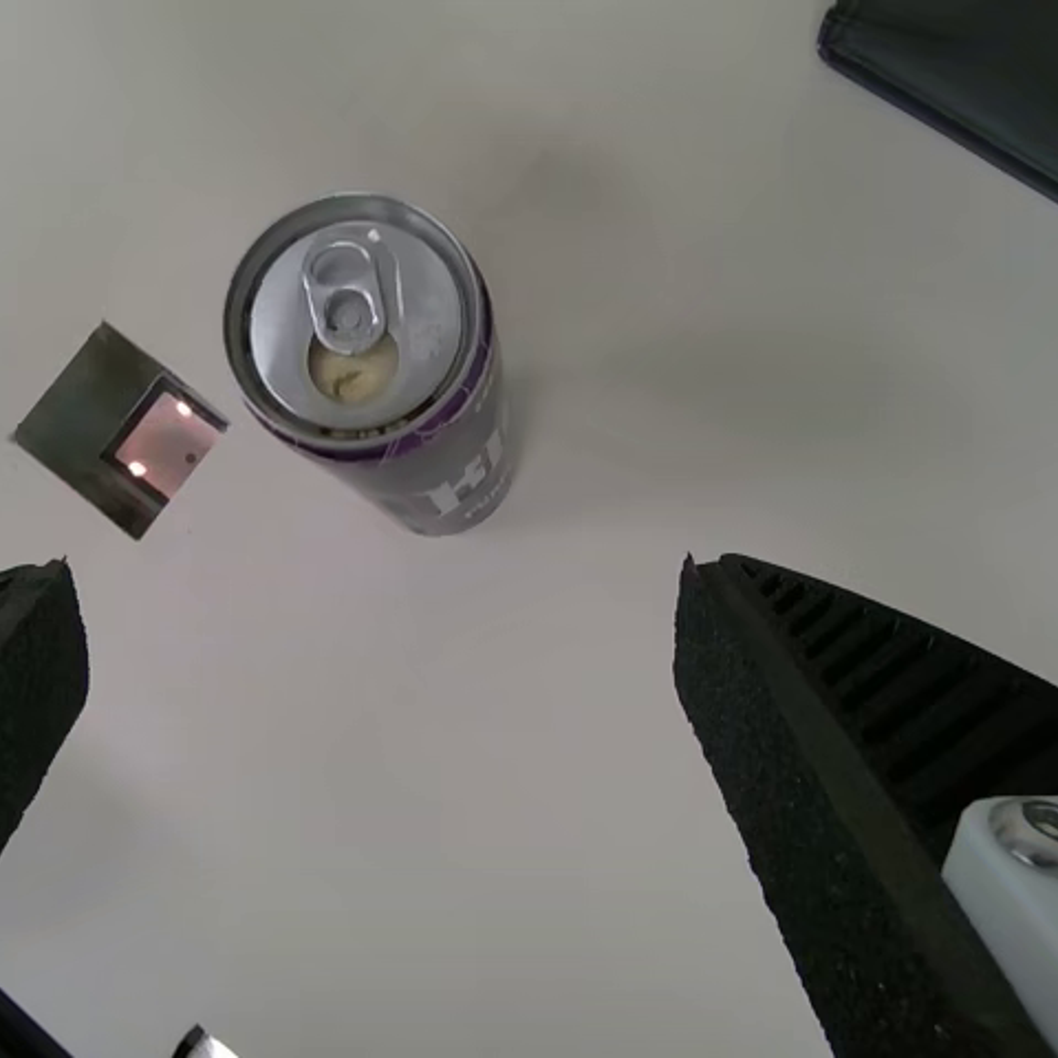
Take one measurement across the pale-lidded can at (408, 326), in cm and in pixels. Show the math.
Real span ≈ 5.2 cm
Opposite edges: (316, 459), (464, 247)
Span in pixels = √((464 - 316)² + (459 - 247)²) = 259 px
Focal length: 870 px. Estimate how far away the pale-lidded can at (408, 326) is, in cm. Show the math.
Depth = focal length · real span / span in pixels = 870 · 5.2 / 259 = 17.5 cm
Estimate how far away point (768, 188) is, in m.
0.322
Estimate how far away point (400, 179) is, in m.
0.338
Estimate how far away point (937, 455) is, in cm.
30.5
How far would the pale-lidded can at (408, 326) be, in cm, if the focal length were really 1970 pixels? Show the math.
Depth = focal length · real span / span in pixels = 1970 · 5.2 / 259 = 39.6 cm
